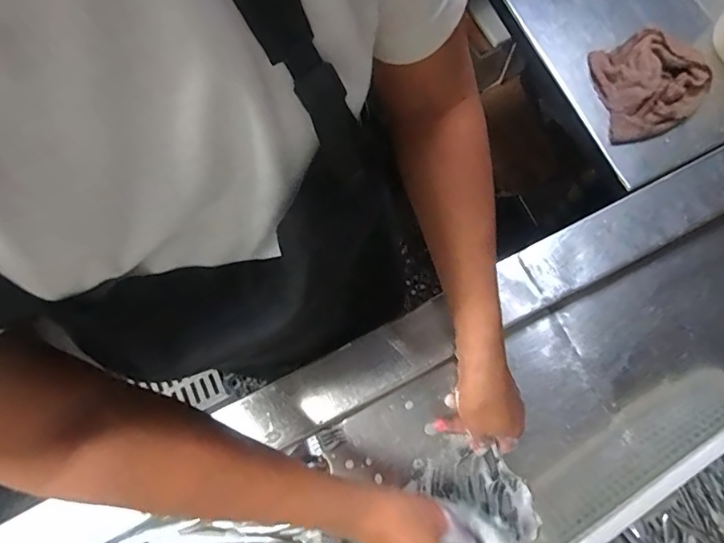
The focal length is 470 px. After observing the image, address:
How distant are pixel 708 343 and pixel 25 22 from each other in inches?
25.93

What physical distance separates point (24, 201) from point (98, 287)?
0.271 feet

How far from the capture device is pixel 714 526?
18.51 inches

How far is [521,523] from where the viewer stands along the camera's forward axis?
0.490 meters

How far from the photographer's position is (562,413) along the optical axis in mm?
541

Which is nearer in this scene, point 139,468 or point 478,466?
point 139,468

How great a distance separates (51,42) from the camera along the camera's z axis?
0.589 ft

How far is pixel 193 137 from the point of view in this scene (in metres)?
0.229

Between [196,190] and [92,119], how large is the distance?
2.41 inches

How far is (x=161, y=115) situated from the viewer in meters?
0.215

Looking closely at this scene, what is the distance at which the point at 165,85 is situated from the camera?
0.206 meters

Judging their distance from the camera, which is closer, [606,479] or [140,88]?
[140,88]

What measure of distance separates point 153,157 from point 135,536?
522 millimetres

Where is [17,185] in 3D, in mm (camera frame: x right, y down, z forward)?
(-133, -34, 202)

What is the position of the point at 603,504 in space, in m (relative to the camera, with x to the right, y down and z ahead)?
(0.282, 0.271, 0.522)

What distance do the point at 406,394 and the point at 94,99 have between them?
1.498ft

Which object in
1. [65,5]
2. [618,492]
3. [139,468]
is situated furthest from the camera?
[618,492]

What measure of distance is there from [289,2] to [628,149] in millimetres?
523

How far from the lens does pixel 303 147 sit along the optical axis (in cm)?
26.2

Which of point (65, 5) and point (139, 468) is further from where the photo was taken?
point (139, 468)

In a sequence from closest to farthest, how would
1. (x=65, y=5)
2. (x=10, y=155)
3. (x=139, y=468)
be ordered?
(x=65, y=5), (x=10, y=155), (x=139, y=468)

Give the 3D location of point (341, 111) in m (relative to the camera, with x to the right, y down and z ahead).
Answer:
(-0.009, -0.087, 0.263)

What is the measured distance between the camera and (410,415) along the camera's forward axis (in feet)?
1.848
